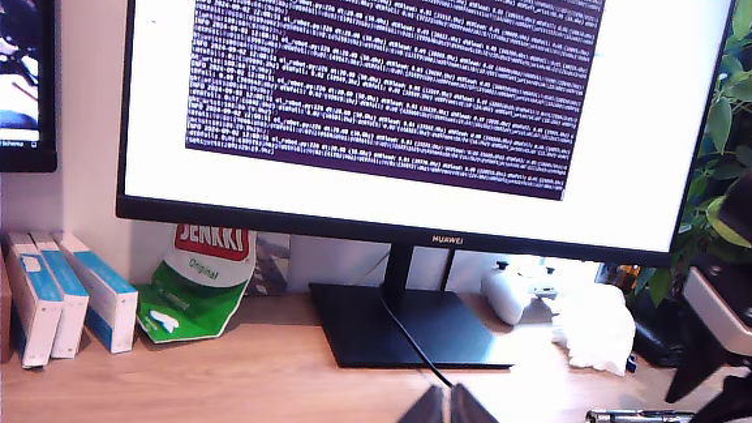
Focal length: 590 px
(1) Would turning the camera left swing it away from or toward the white tissue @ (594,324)?
Solution: Away from
(2) Would turning the camera to the left make the white tissue drift toward the edge of the frame?
Solution: Yes
